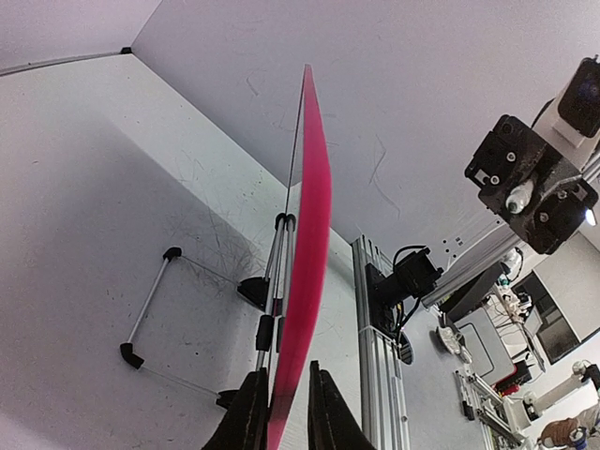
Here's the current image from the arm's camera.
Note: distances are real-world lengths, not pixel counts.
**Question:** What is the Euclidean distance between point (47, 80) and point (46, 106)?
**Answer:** Roughly 7.4 centimetres

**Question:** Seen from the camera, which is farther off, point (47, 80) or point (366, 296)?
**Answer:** Point (366, 296)

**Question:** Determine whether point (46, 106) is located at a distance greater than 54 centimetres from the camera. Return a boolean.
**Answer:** False

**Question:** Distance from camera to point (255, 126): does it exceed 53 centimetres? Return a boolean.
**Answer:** True

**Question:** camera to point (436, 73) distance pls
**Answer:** Roughly 59.2 centimetres

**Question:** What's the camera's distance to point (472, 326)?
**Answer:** Roughly 155.3 centimetres

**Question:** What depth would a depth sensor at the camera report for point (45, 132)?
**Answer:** Roughly 30.8 centimetres

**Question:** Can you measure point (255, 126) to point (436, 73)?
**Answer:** Roughly 41.8 centimetres

